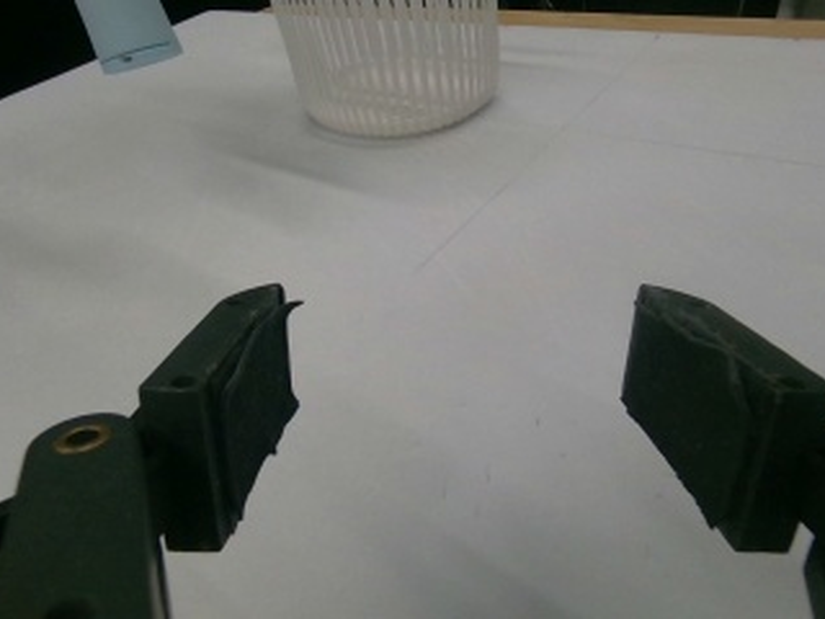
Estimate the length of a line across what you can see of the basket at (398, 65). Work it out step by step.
Actual span ~ 11.8 cm
Opposite edges: (292, 68), (498, 68)
Span in the image = 498 - 292 = 206 px
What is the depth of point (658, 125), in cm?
28.5
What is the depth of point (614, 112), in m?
0.302
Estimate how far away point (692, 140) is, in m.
0.269
